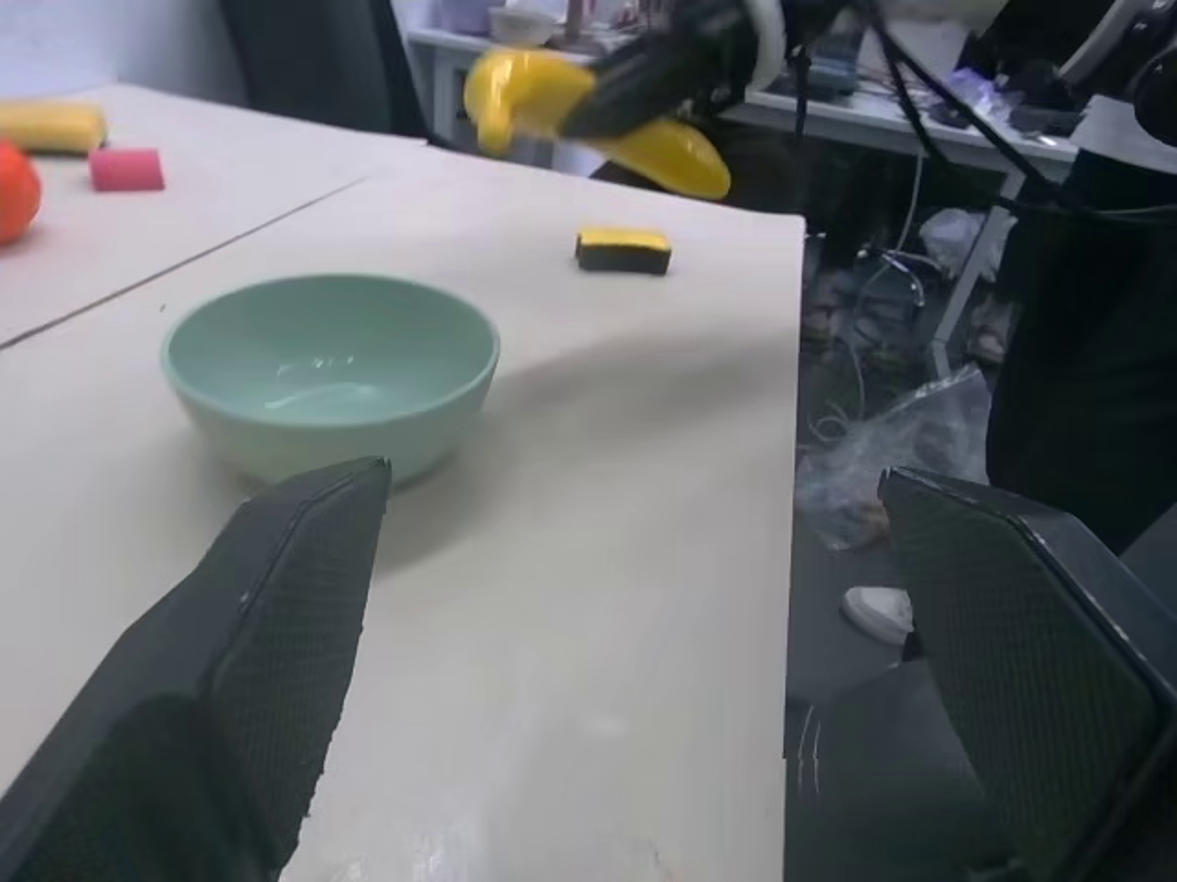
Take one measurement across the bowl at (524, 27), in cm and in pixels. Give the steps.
Physical span ≈ 12.7 cm
Edges: (491, 27), (558, 27)
Span in pixels = 558 − 491 = 67 px
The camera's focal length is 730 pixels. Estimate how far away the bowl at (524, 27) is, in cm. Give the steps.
Depth = focal length × physical span / span in pixels = 730 × 12.7 / 67 = 138.4 cm
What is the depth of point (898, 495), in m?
0.101
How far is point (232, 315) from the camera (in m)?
0.307
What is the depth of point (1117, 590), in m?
0.065
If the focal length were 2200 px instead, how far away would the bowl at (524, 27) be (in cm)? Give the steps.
Depth = focal length × physical span / span in pixels = 2200 × 12.7 / 67 = 417.0 cm
